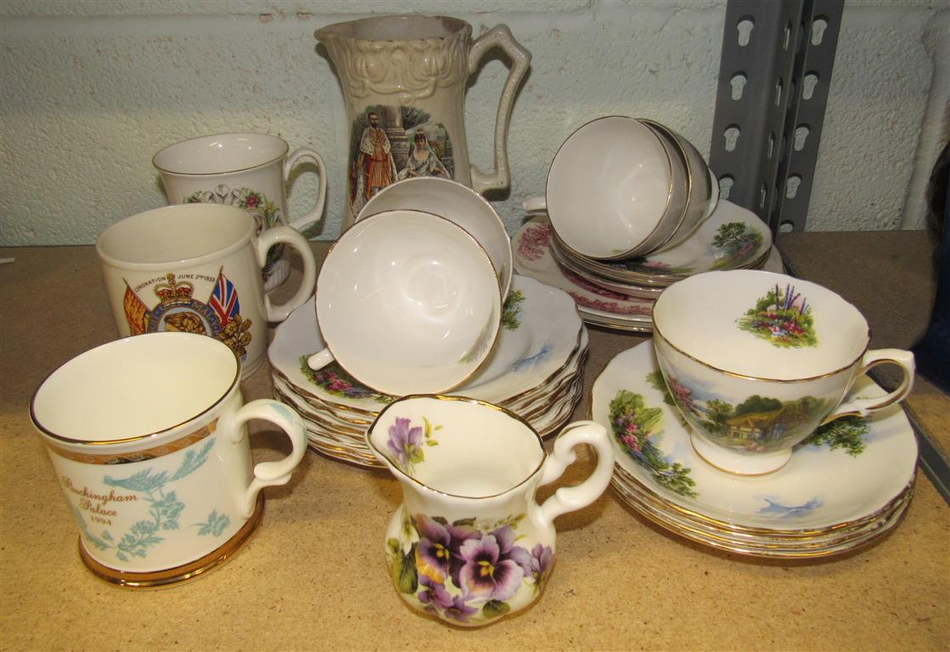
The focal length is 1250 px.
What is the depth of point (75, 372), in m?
0.53
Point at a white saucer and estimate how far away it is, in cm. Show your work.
Pixel: (767, 496)
Edge pixels: (593, 419), (904, 491)
Span in pixels = √((904 - 593)² + (491 - 419)²) = 319 px
True span ≈ 13.4 cm
Depth = focal length × true span / span in pixels = 1250 × 13.4 / 319 = 52.5 cm
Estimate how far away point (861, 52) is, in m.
0.72
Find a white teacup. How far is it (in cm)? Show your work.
Pixel: (160, 454)
Edge pixels: (114, 342), (205, 570)
Span in pixels = √((205 - 114)² + (570 - 342)²) = 245 px
True span ≈ 10.0 cm
Depth = focal length × true span / span in pixels = 1250 × 10.0 / 245 = 51.0 cm
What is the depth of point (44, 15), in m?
0.71
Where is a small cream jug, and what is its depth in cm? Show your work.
Pixel: (476, 503)
Edge pixels: (466, 626), (484, 403)
Span in pixels = √((484 - 466)² + (626 - 403)²) = 224 px
True span ≈ 8.5 cm
Depth = focal length × true span / span in pixels = 1250 × 8.5 / 224 = 47.4 cm
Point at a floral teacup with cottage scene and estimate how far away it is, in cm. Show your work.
Pixel: (763, 363)
Edge pixels: (654, 348), (911, 382)
Span in pixels = √((911 - 654)² + (382 - 348)²) = 259 px
True span ≈ 11.2 cm
Depth = focal length × true span / span in pixels = 1250 × 11.2 / 259 = 54.1 cm
